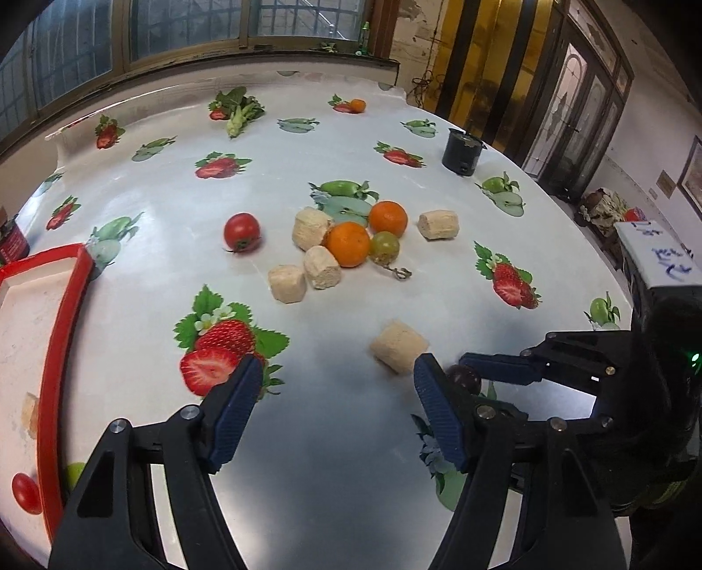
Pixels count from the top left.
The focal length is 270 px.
- How far off is the glossy worktop @ (333,438) from whoever took this picture? (in inches)
- ~5.4 inches
- What distance separates the glossy worktop @ (333,438) from the spot at pixel (500,115)? (in inches)
- ~62.5 inches
- Of the two, the spot at pixel (241,145) and the spot at pixel (389,119), which is closest to the camera?
- The spot at pixel (241,145)
